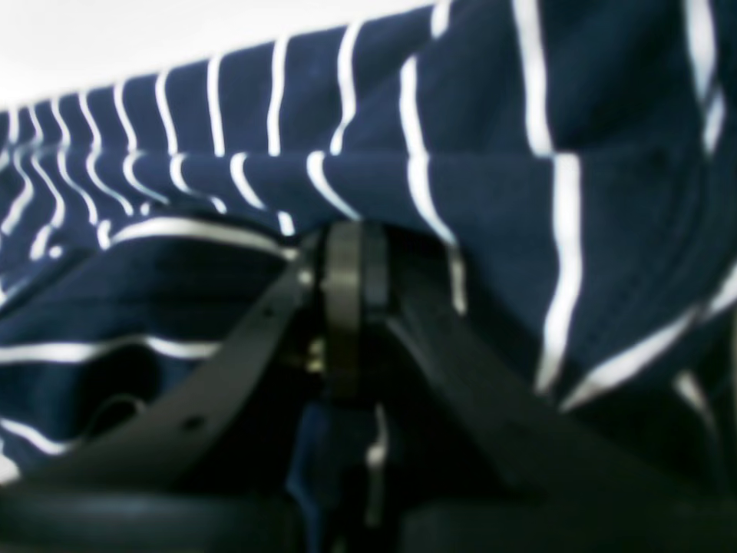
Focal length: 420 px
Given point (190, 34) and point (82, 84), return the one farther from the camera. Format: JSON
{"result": "point (82, 84)"}

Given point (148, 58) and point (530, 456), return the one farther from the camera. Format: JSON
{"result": "point (148, 58)"}

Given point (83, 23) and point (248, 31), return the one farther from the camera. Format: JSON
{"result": "point (83, 23)"}

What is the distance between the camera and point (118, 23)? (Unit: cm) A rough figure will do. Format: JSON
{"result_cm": 18}

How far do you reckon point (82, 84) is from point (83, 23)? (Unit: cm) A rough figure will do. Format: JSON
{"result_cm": 3}

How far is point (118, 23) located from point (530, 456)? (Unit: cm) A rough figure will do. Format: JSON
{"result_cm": 22}

